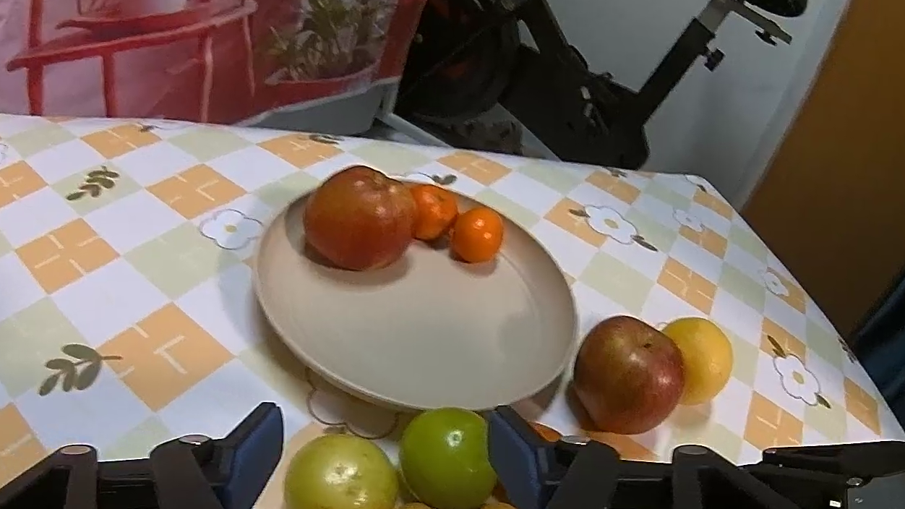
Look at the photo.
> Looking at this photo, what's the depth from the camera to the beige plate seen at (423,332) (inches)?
12.6 inches.
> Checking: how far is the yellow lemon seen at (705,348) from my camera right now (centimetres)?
28.6 centimetres.
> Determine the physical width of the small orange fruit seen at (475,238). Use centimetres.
3.4 centimetres.
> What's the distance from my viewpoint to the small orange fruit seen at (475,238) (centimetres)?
35.9 centimetres.
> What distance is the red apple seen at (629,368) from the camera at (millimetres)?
262 millimetres.
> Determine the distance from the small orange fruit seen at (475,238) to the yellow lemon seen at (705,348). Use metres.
0.168 metres.
